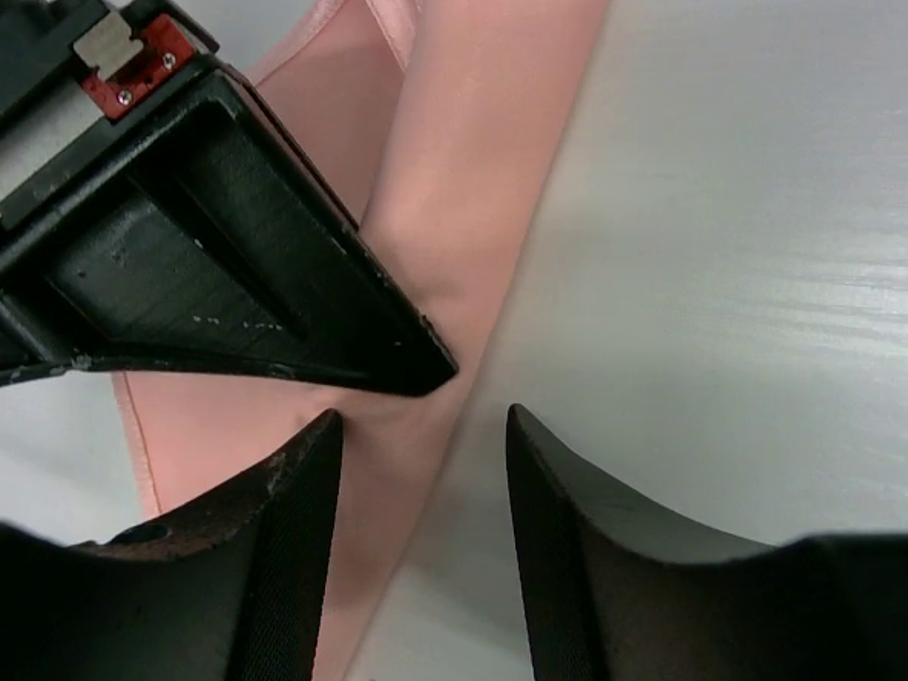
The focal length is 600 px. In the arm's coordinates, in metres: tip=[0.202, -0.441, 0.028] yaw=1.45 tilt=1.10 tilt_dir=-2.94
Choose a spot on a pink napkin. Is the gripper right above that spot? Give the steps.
Pink napkin: pixel (425, 88)
Going straight down, the gripper lands at: (442, 419)
Offset right in the image ≈ 0.008 m, ignoring height (the point only appears left of the landing spot because of the viewpoint)
Offset up in the image ≈ 0.081 m
Image right, in the arm's axes = (cos(yaw), sin(yaw)) = (cos(1.45), sin(1.45)) = (0.121, 0.993)
Image up, in the arm's axes = (-sin(yaw), cos(yaw)) = (-0.993, 0.121)
Move = offset right * image right + offset up * image up = 0.008 * (0.121, 0.993) + 0.081 * (-0.993, 0.121) = (-0.079, 0.018) m
New position = tip + move = (0.202, -0.441) + (-0.079, 0.018) = (0.123, -0.423) m
Distance to move = sqrt((-0.079)^2 + 0.018^2) = 0.081 m
Lined up (within 0.02 m)? 0.081 >= 0.02, so no
